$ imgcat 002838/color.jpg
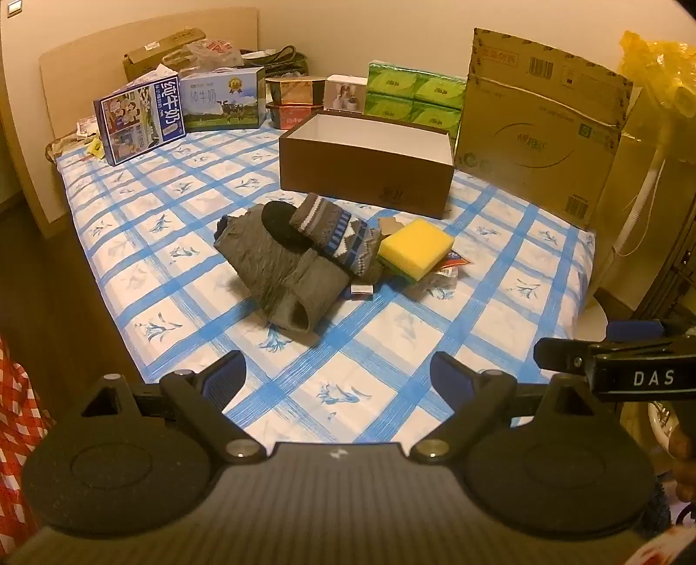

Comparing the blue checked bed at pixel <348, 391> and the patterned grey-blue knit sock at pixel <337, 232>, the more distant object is the patterned grey-blue knit sock.
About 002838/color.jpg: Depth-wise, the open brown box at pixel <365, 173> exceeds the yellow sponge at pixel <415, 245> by 15.1 cm.
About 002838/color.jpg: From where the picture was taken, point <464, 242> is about 56.6 cm away.
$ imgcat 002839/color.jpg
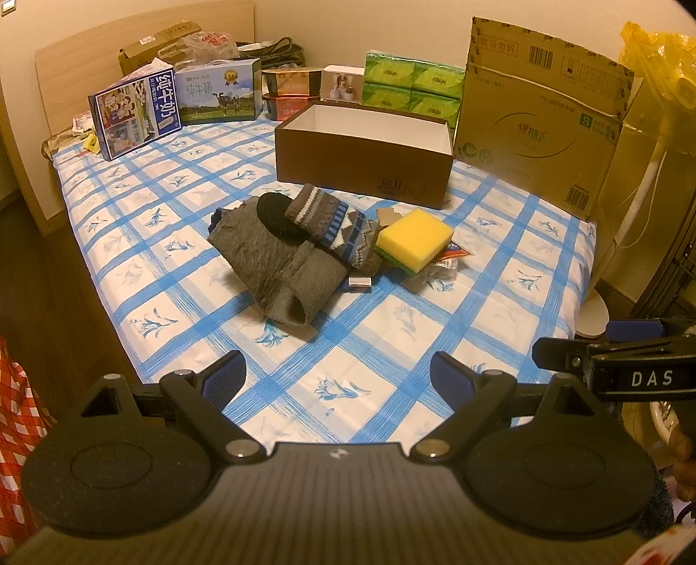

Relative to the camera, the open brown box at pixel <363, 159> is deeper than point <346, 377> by 22.4 cm.
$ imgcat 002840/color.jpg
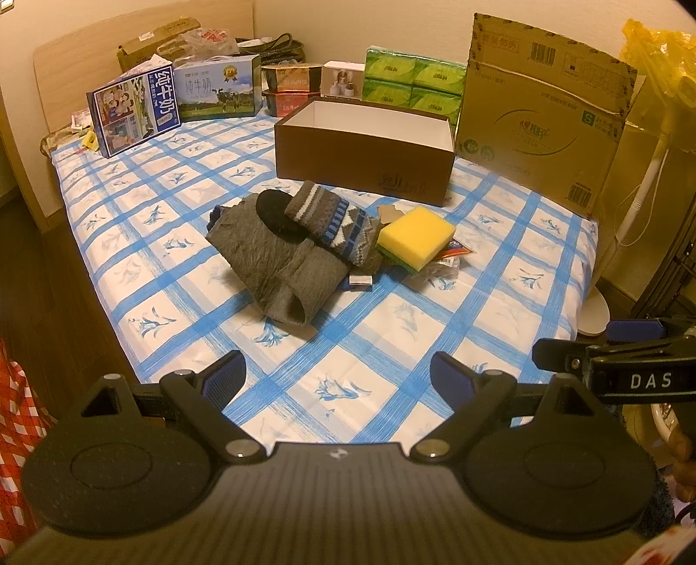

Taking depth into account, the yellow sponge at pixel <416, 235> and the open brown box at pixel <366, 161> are 22.1 cm apart.
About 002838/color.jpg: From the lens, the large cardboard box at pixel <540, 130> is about 59.1 cm away.
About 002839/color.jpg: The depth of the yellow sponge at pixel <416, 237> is 43.3 cm.
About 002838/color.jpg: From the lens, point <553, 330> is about 41.1 cm away.
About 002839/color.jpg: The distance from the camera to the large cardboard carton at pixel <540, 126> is 58.3 cm.
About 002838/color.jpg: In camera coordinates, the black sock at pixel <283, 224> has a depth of 41.7 cm.
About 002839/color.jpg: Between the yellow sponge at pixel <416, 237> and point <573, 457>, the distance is 40.1 cm.
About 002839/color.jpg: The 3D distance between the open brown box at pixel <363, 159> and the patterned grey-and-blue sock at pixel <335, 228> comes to 22.1 cm.
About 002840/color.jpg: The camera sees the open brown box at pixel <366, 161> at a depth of 57.1 cm.
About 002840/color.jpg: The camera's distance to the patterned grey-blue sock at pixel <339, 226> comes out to 42.2 cm.
